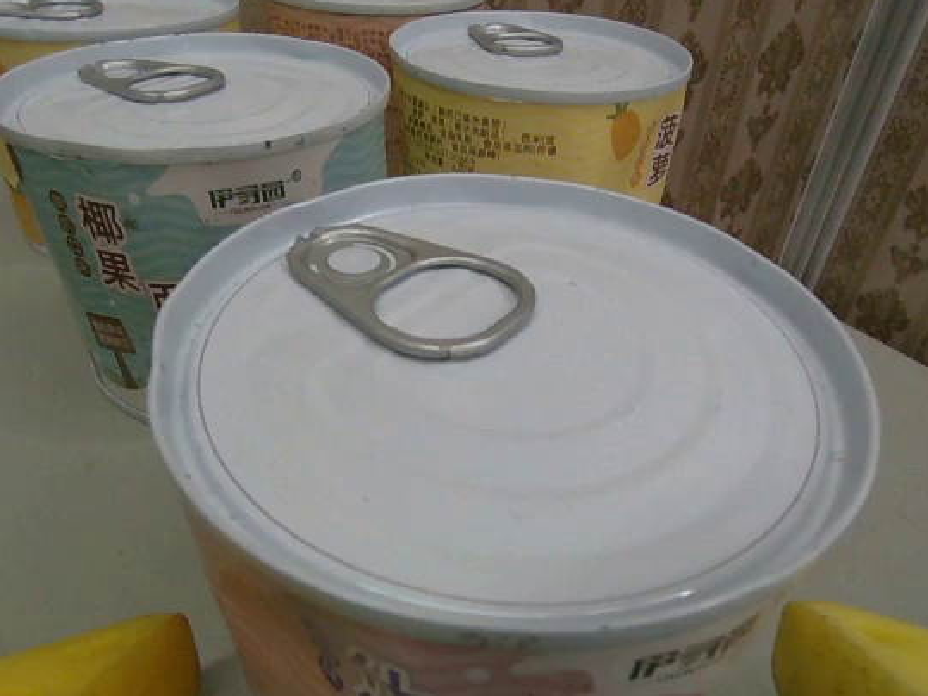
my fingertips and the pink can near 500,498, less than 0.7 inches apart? no
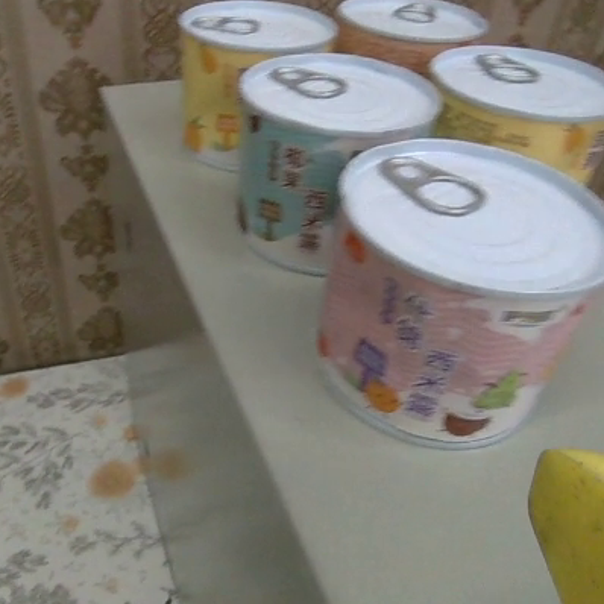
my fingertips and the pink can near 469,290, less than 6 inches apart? yes
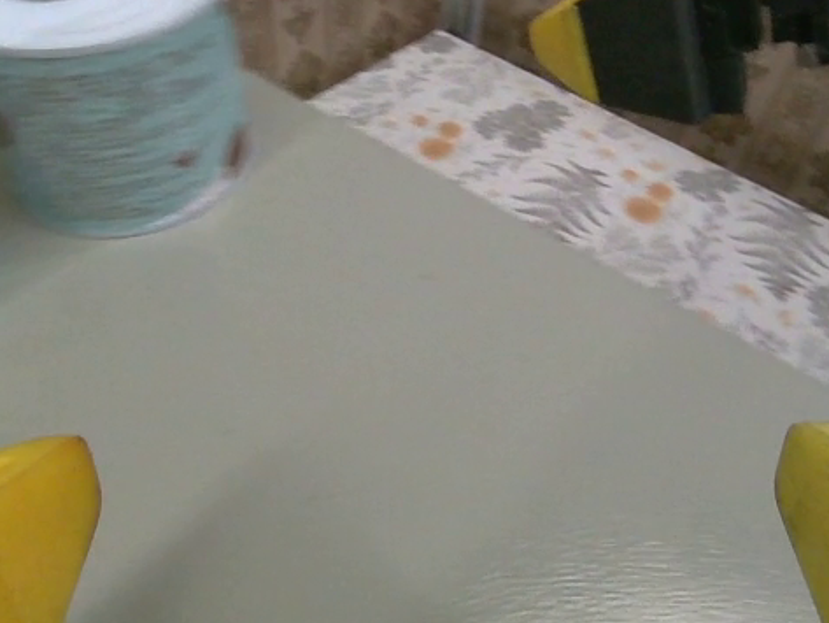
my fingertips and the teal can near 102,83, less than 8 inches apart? yes
